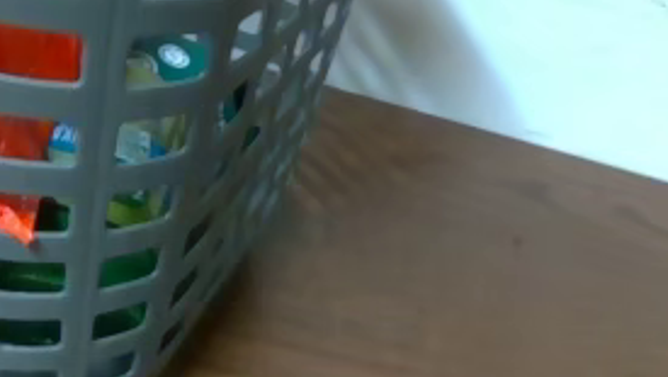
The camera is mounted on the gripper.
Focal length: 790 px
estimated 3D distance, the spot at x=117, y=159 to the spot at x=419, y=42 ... 422 mm
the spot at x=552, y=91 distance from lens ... 605 mm
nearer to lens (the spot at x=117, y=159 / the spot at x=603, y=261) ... the spot at x=117, y=159
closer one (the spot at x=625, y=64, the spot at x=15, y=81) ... the spot at x=15, y=81
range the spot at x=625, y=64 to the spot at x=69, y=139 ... 474 mm
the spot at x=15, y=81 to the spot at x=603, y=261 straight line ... 396 mm
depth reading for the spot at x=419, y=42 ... 606 mm
